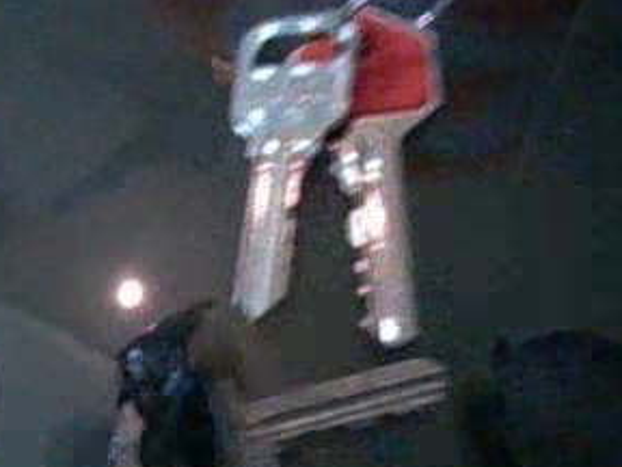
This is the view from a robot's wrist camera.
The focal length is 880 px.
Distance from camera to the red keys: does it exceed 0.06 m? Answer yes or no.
yes
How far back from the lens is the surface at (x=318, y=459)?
0.124 m
